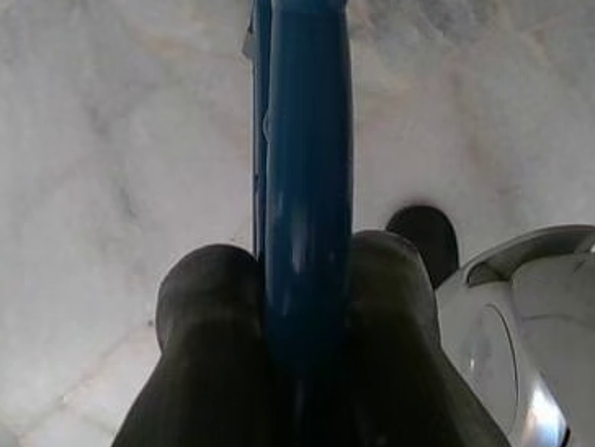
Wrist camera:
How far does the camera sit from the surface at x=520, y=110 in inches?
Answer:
23.8 in
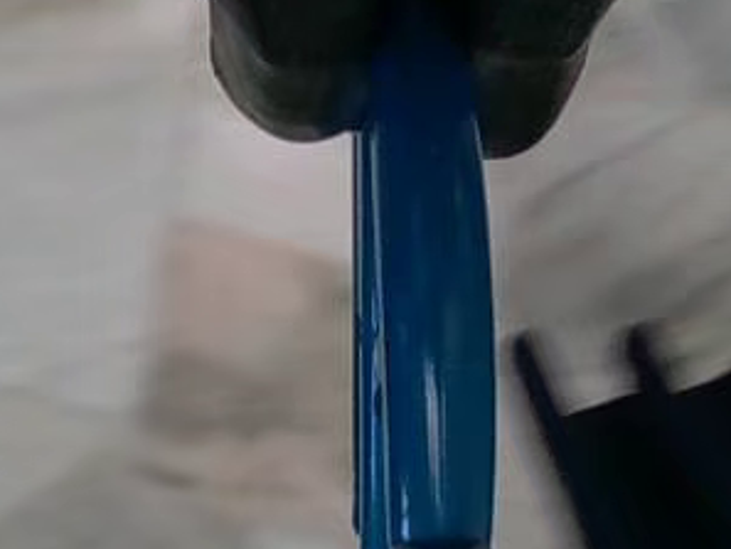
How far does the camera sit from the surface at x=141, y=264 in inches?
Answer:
33.4 in
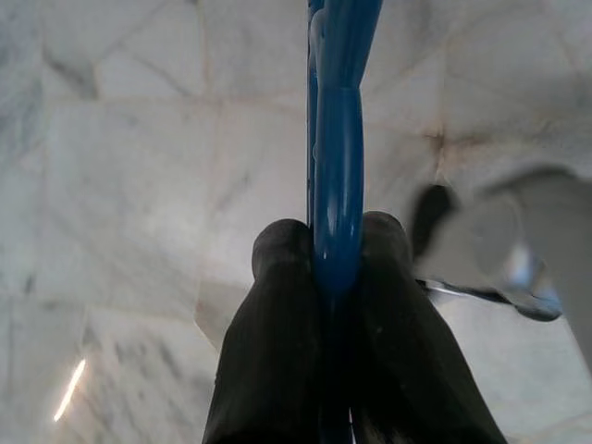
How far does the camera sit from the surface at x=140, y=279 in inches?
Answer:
27.2 in
